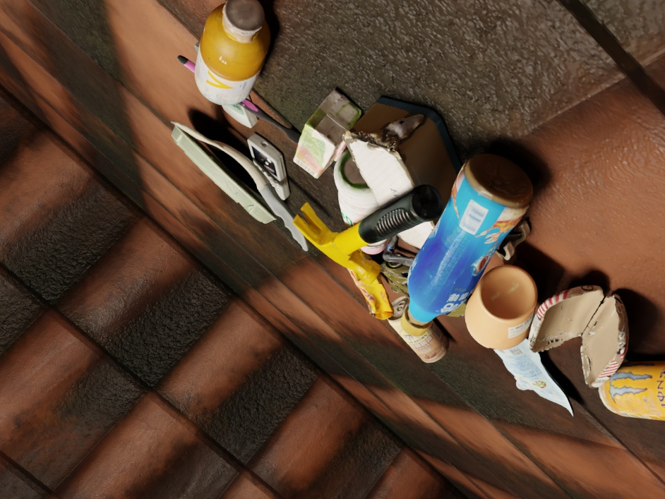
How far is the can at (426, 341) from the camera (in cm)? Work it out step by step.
Opposite edges: (392, 302), (443, 357)
Physical size across the line of sight: about 12.5 cm
Size in pixels = sqrt((443 - 392)^2 + (357 - 302)^2) = 75 px
Focal length: about 650 px
Distance = focal length * physical size / size in pixels = 650 * 12.5 / 75 = 108.3 cm
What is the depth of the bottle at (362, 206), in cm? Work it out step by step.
Opposite edges: (334, 162), (383, 250)
Physical size across the line of sight: about 12.1 cm
Size in pixels = sqrt((383 - 334)^2 + (250 - 162)^2) = 101 px
Distance = focal length * physical size / size in pixels = 650 * 12.1 / 101 = 77.9 cm
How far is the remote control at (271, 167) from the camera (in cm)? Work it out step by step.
Opposite edges: (248, 137), (290, 194)
Physical size across the line of sight: about 10.9 cm
Size in pixels = sqrt((290 - 248)^2 + (194 - 137)^2) = 71 px
Distance = focal length * physical size / size in pixels = 650 * 10.9 / 71 = 99.8 cm
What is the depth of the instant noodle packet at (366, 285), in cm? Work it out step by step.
Opposite edges: (355, 252), (390, 318)
Physical size across the line of sight: about 11.8 cm
Size in pixels = sqrt((390 - 355)^2 + (318 - 252)^2) = 75 px
Distance = focal length * physical size / size in pixels = 650 * 11.8 / 75 = 102.3 cm
